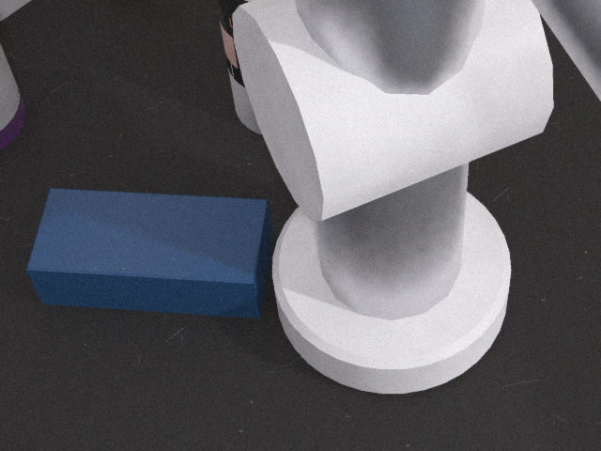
I want to know how far the block seen at (152, 252) is from the camera. A rough figure will do.
Looks like 64 centimetres.
Which of these is closer to the viewer: the surface at (201, 57) or the surface at (318, 348)?
The surface at (318, 348) is nearer.
Please report the distance between the lens and the surface at (116, 148). A rough figure will do.
Roughly 73 centimetres.
Estimate the camera's range to the surface at (357, 200). A rough figure will do.
Roughly 49 centimetres from the viewpoint.
how far away is the surface at (131, 237) from the camera in this shot
A rough figure will do.
Depth: 64 centimetres.
Where along the depth axis is the surface at (271, 232), counting from the camera? A rough figure will do.
Estimated at 68 centimetres.
